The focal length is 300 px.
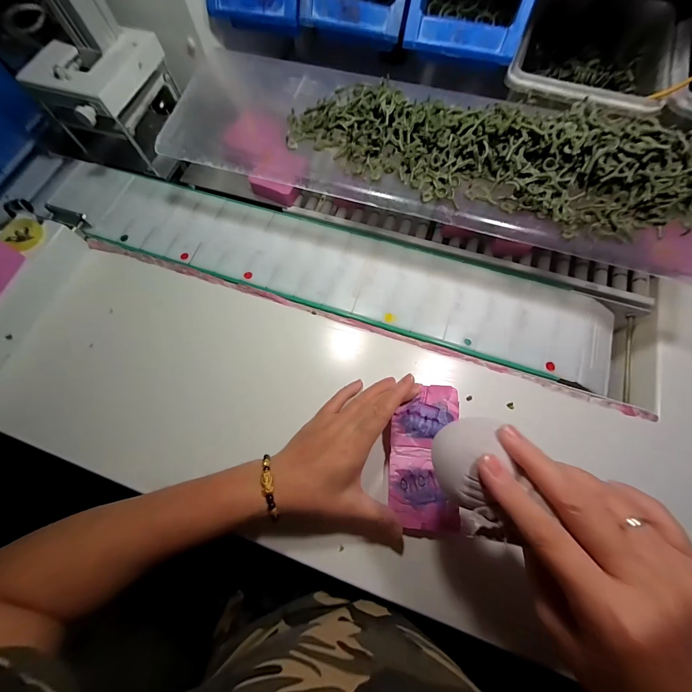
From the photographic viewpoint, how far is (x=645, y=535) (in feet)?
0.53

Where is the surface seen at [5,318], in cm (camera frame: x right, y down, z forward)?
(-40.0, -3.2, 35.7)

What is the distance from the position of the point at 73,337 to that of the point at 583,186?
570 millimetres

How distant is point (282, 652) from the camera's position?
213 mm

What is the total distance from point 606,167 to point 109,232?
0.59m

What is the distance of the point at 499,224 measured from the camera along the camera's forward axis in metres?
0.30

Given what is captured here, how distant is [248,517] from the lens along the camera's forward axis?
25.6cm

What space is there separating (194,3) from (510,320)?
0.55 metres

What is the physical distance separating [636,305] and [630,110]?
21.4 cm

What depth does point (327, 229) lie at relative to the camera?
1.353ft

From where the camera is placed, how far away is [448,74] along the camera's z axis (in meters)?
0.50

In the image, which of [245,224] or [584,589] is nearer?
[584,589]

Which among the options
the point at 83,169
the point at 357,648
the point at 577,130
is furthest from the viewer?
the point at 83,169

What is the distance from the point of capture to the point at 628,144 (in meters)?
0.27

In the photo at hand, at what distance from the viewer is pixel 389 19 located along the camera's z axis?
336 millimetres

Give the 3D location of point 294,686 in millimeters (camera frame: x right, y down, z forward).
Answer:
(-32, 212, 189)

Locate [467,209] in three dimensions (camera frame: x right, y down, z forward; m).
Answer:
(0.125, -0.140, 0.310)

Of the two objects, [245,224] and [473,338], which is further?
[245,224]

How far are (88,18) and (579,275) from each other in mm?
677

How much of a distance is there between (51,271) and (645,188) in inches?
26.06

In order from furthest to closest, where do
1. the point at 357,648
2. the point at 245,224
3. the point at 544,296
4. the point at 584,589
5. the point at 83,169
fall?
1. the point at 83,169
2. the point at 245,224
3. the point at 544,296
4. the point at 357,648
5. the point at 584,589

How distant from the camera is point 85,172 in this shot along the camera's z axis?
0.46m

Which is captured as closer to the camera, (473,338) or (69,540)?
(69,540)
